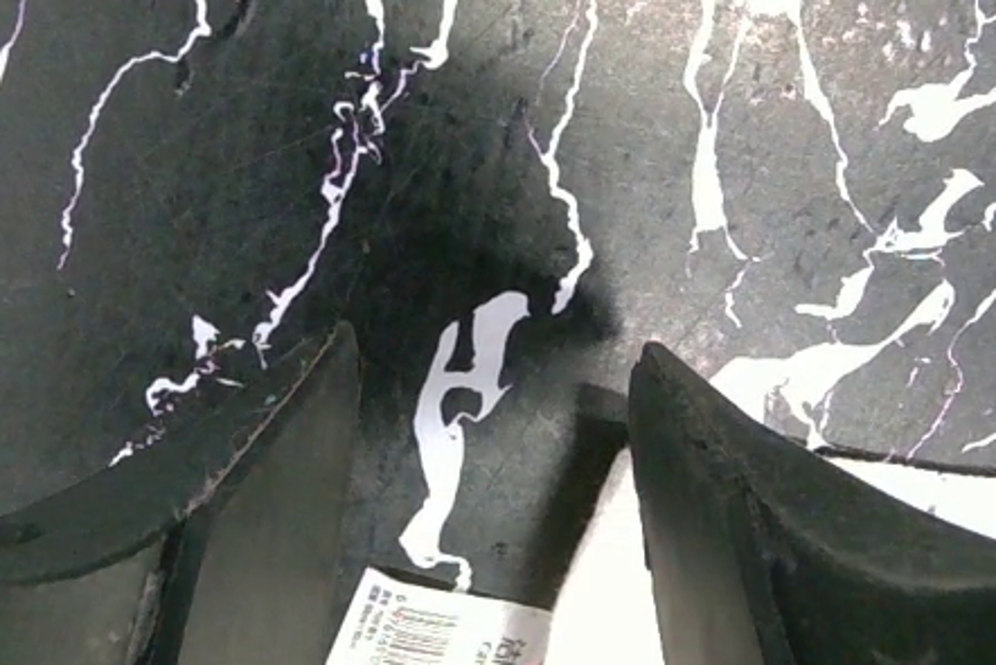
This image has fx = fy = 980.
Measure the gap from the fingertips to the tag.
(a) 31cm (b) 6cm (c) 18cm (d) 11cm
b
